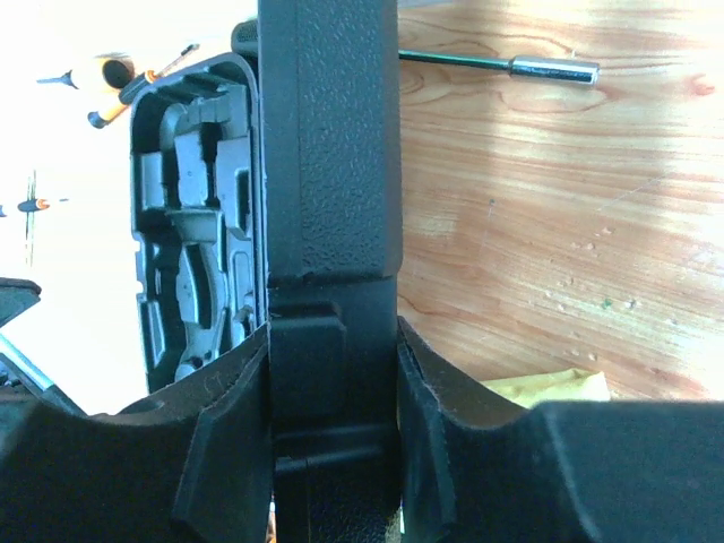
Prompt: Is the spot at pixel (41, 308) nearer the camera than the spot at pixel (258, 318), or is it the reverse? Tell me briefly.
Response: Going with the spot at pixel (258, 318).

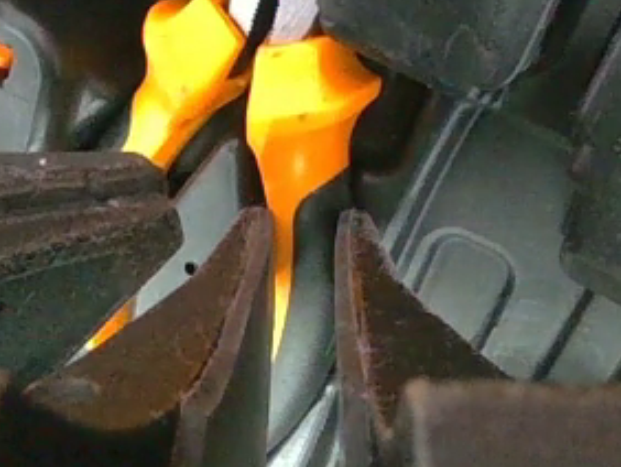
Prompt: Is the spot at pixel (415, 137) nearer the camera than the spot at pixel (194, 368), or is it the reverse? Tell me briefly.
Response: Going with the spot at pixel (194, 368).

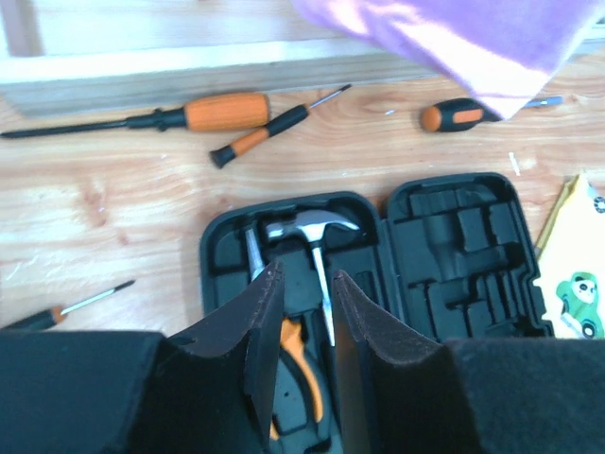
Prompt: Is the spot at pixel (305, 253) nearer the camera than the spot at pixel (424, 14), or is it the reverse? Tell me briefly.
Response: Going with the spot at pixel (424, 14).

